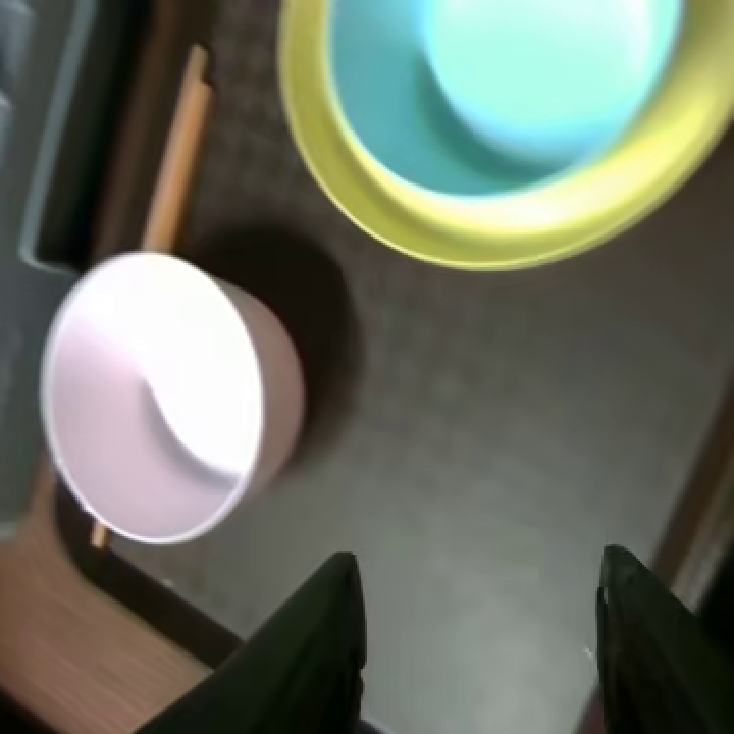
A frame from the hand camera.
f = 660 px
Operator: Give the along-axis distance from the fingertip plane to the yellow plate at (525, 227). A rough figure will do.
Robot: 18 cm.
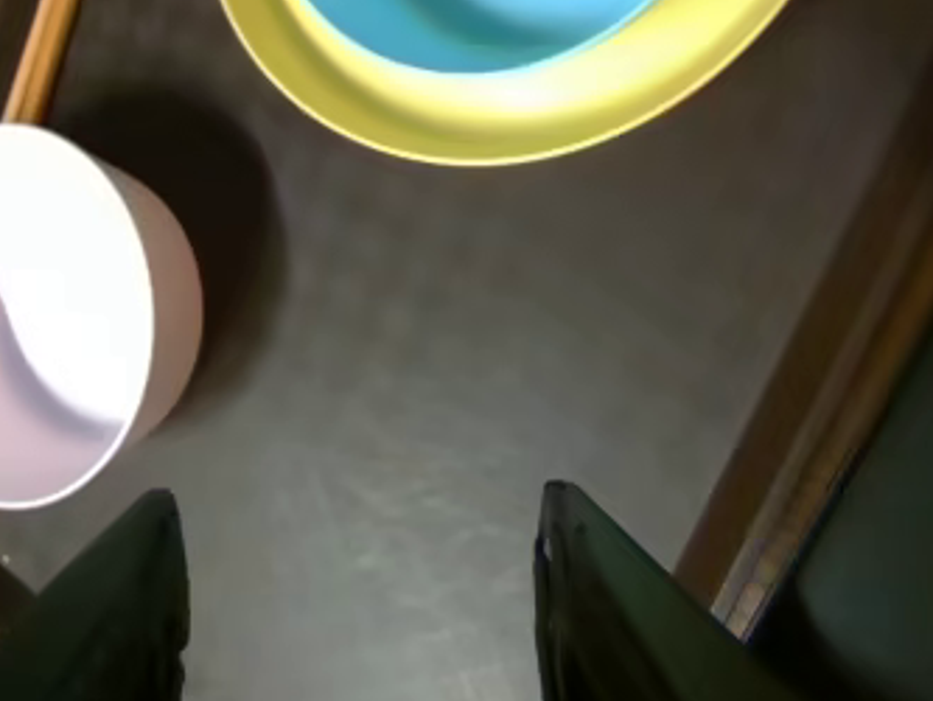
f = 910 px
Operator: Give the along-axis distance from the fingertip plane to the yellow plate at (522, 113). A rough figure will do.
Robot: 17 cm.
